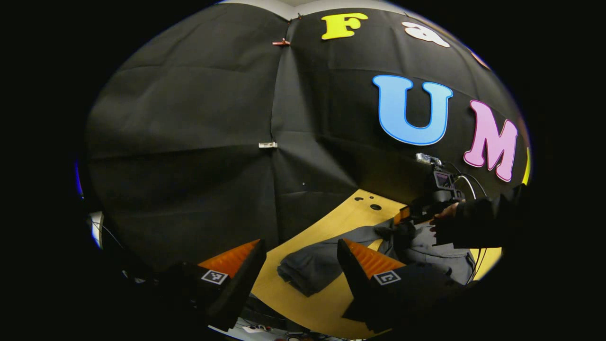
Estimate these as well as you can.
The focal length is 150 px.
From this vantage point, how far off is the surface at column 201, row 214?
roughly 49.6 cm

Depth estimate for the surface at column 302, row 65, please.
roughly 60.3 cm

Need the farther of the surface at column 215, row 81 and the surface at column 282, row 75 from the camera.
the surface at column 282, row 75

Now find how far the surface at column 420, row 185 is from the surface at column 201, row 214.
roughly 94.2 cm

